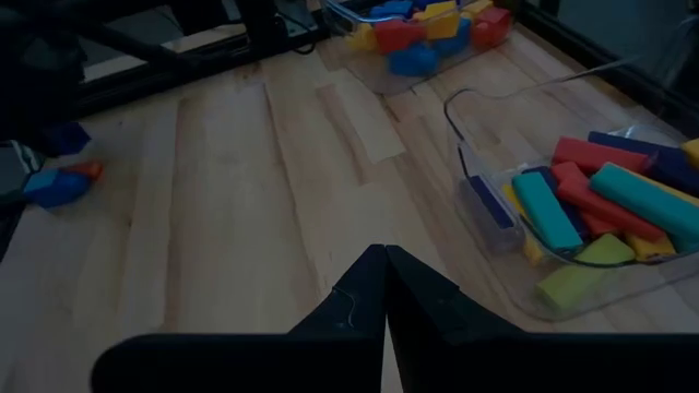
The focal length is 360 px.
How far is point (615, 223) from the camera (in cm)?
27.7
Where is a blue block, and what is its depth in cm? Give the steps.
Pixel: (413, 61)
Endpoints: (388, 59), (438, 59)
Apparent size = 438 - 388 = 50 px
True size ≈ 6.7 cm
Distance = focal length × true size / apparent size = 360 × 6.7 / 50 = 48.2 cm
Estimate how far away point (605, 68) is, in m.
0.41
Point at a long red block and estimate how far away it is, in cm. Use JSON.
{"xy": [573, 192], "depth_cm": 28.9}
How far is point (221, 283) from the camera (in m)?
0.33
